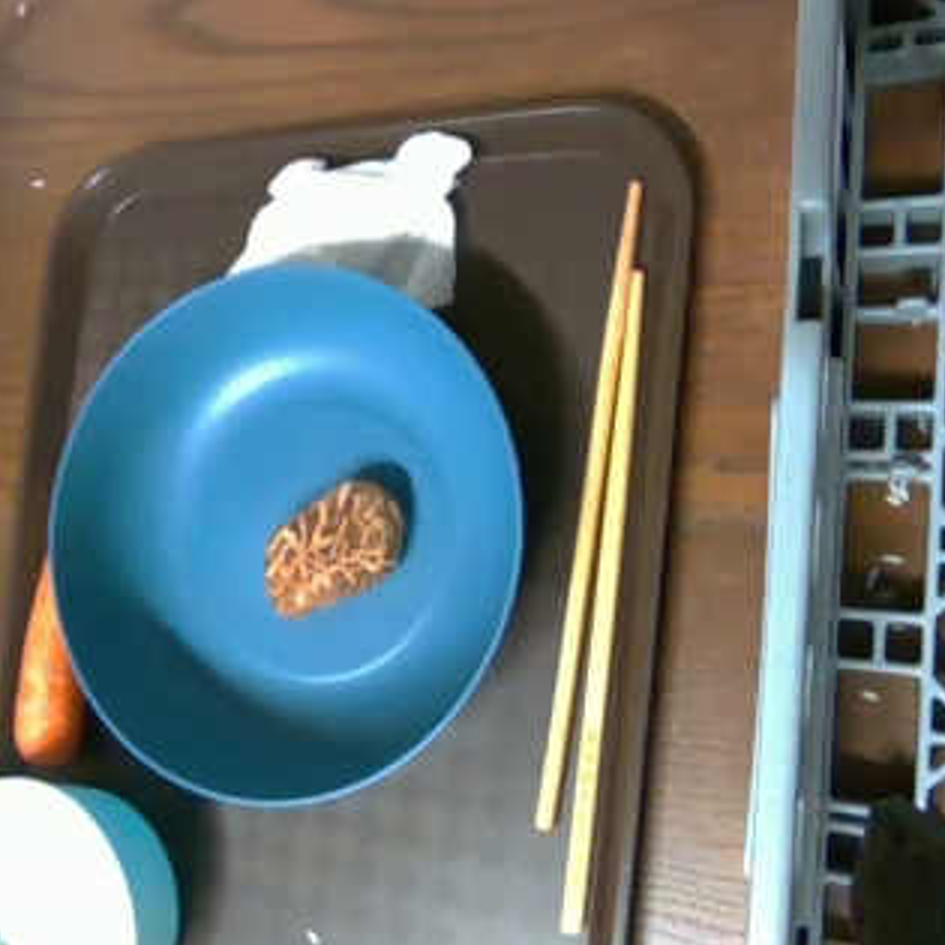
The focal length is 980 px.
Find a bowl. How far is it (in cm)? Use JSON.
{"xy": [295, 385], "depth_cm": 41.0}
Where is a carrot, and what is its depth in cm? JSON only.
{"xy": [46, 715], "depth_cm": 43.2}
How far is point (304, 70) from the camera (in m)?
0.436
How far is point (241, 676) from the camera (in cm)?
41.3
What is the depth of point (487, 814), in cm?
36.5
